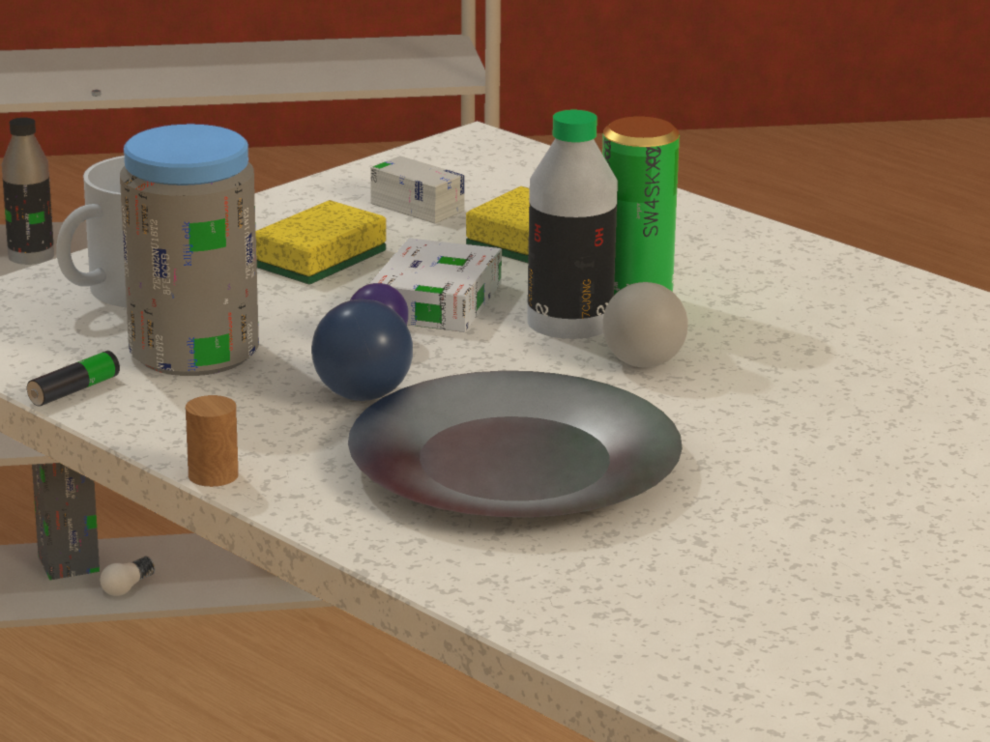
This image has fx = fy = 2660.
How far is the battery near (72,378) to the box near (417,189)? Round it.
0.4 meters.
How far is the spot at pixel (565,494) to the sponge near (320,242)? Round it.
0.4 meters.
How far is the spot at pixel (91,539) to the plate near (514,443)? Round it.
1.8 meters.
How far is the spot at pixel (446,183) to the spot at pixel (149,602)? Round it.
1.4 meters.
